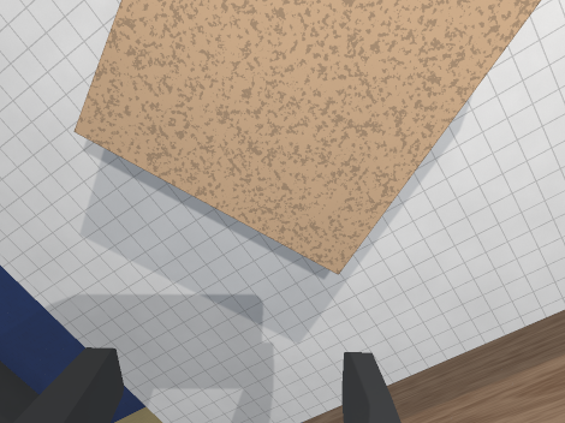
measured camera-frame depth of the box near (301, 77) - 280 mm
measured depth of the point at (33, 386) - 1574 mm
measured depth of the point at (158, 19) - 275 mm
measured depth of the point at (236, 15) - 270 mm
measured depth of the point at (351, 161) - 297 mm
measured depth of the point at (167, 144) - 303 mm
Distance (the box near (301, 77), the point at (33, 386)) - 1689 mm
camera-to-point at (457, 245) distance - 385 mm
